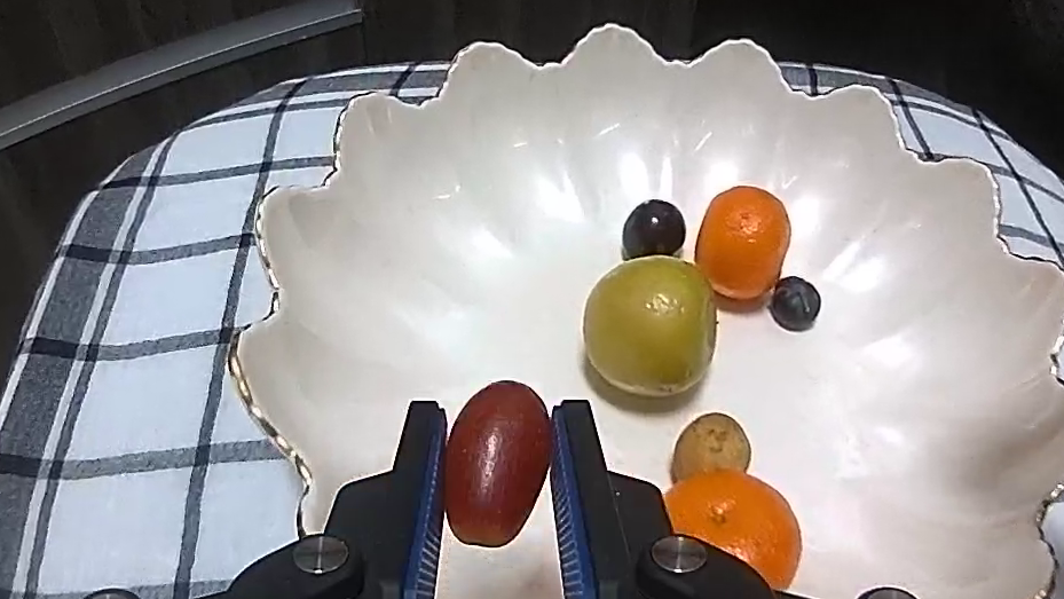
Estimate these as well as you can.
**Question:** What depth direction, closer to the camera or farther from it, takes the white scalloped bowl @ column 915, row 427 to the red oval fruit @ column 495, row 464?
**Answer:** closer

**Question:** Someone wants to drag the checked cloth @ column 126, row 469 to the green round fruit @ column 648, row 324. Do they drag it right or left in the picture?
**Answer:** right

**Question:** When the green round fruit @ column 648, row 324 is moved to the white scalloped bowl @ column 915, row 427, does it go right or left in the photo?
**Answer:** right

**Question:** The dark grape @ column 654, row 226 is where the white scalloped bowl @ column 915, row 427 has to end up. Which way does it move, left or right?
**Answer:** left

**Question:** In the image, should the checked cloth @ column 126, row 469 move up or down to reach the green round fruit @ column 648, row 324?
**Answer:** up

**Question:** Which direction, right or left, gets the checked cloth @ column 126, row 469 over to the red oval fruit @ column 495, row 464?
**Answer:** right

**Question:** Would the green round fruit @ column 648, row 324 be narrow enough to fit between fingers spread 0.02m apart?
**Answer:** no

